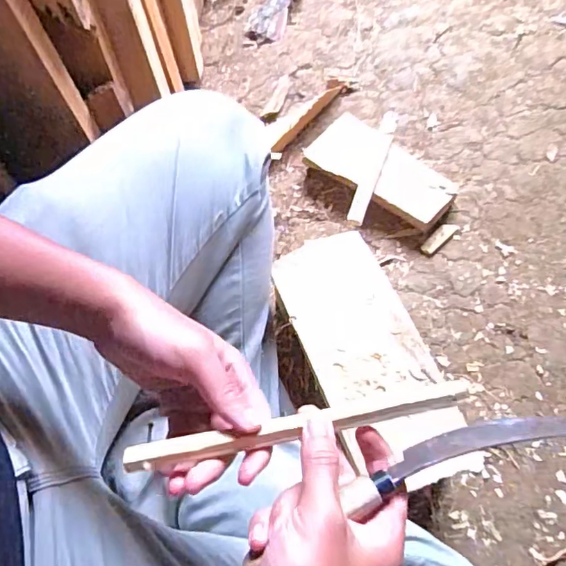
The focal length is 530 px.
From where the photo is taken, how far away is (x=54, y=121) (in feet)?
1.90

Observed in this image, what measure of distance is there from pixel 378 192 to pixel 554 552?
18.53 inches

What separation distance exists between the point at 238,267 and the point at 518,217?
424 mm

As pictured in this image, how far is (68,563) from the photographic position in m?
0.37

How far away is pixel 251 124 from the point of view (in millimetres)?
538

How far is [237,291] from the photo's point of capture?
0.54 m

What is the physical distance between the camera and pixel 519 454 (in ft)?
2.04

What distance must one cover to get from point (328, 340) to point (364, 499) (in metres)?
0.25

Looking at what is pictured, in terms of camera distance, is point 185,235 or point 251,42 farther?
point 251,42

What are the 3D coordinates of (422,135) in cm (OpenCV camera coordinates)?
(20.6, -21.8, 77.7)

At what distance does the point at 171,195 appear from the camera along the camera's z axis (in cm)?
49.2

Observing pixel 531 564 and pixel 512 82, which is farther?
pixel 512 82

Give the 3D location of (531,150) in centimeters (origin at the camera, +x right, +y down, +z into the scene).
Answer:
(35.9, -19.2, 76.1)

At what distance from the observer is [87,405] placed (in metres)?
0.45

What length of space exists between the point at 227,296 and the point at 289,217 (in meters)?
0.24

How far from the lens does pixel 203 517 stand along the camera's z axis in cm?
46.7

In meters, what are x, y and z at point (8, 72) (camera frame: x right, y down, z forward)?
(-0.272, -0.209, 0.523)

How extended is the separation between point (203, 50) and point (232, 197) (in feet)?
1.46

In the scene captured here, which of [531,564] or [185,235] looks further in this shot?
[531,564]

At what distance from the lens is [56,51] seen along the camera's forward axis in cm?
53.5

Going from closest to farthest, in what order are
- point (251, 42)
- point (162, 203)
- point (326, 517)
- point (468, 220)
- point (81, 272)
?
point (326, 517), point (81, 272), point (162, 203), point (468, 220), point (251, 42)

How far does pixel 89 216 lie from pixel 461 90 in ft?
1.95

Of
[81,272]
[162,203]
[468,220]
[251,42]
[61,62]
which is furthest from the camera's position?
[251,42]
